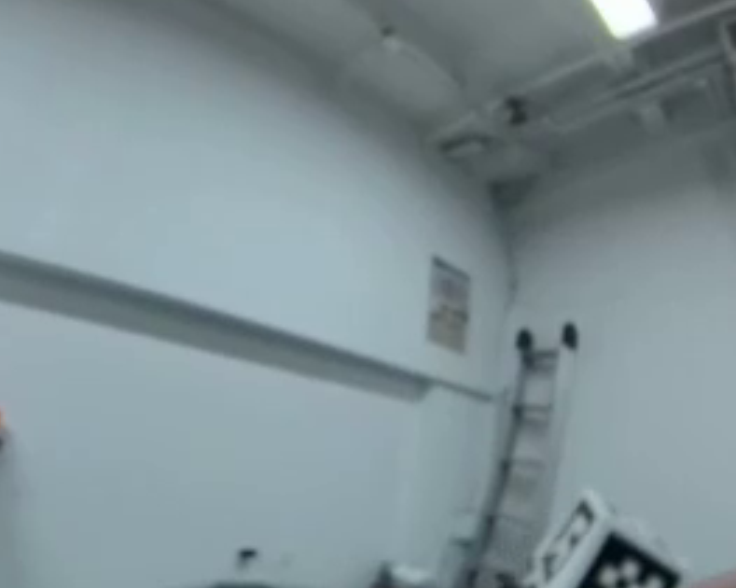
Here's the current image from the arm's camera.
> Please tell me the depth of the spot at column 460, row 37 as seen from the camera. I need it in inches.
95.7
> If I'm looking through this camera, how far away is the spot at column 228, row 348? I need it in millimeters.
1775
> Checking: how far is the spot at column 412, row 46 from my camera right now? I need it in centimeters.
216.3
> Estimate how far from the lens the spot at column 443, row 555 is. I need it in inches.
99.2
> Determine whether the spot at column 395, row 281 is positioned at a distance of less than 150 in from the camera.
yes
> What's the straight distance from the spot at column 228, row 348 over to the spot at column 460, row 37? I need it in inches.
86.0
